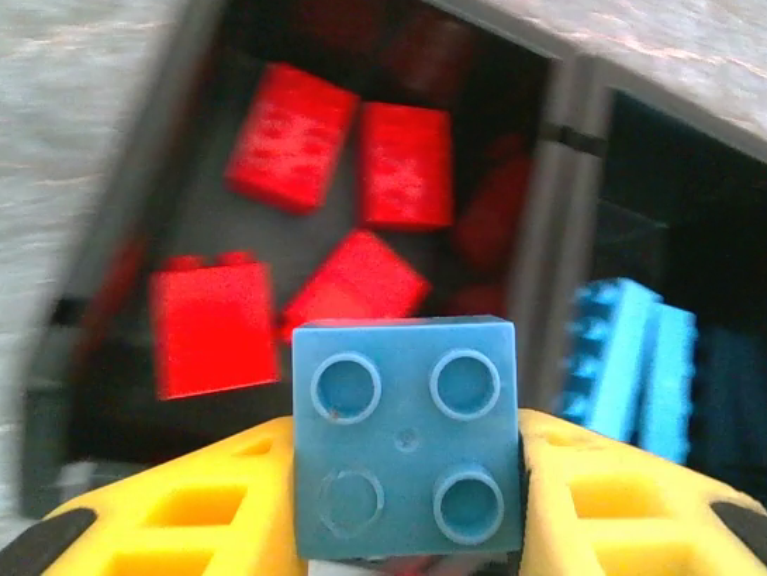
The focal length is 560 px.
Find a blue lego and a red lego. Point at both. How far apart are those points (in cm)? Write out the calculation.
Blue lego: at (408, 431), depth ~ 7.7 cm
Red lego: at (290, 145), depth ~ 20.1 cm
Difference in the image plane ~ 7.4 cm
Depth difference = 20.1 - 7.7 = 12.4 cm
Total distance = sqrt(difference in the image plane**2 + depth difference**2) = sqrt(7.4**2 + 12.4**2) = 14.4 cm
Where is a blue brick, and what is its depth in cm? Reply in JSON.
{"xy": [667, 392], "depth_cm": 22.6}
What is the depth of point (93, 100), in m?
0.202
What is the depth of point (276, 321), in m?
0.205
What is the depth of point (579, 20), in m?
0.292
